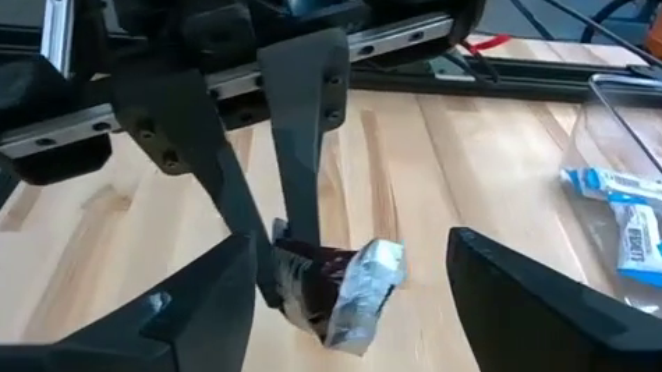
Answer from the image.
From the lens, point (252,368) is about 27.7 cm away.
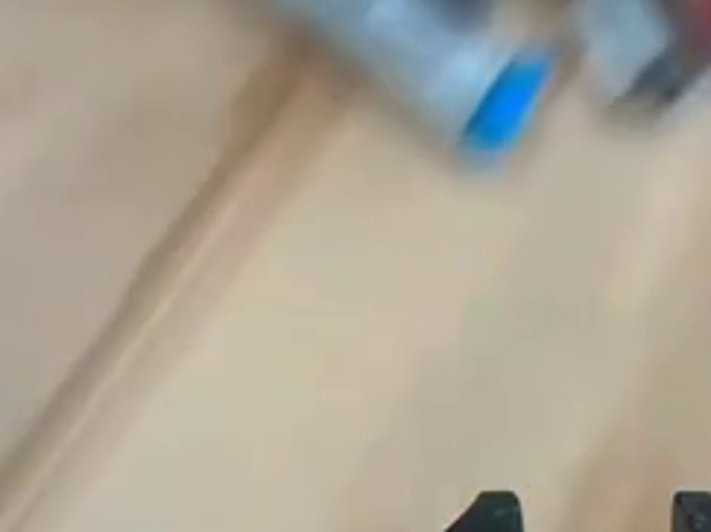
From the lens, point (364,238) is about 21.6 cm away.
